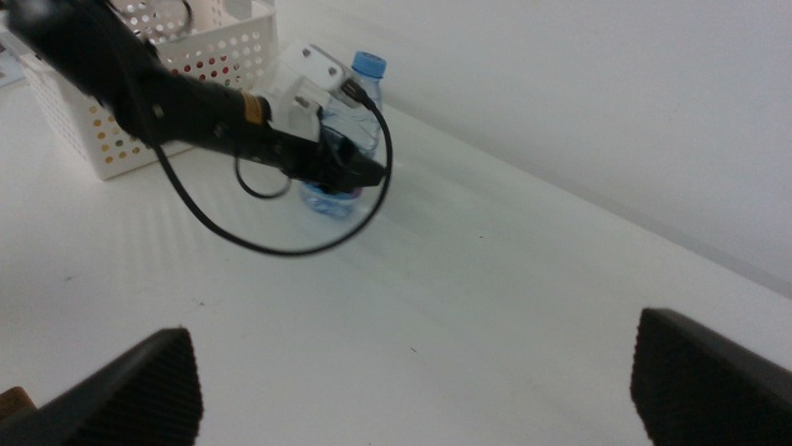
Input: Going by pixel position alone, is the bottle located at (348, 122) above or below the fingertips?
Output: Above
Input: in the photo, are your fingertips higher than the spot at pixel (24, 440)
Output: Yes
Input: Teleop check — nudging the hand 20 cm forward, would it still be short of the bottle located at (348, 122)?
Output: Yes
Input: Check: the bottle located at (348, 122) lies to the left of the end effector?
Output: Yes
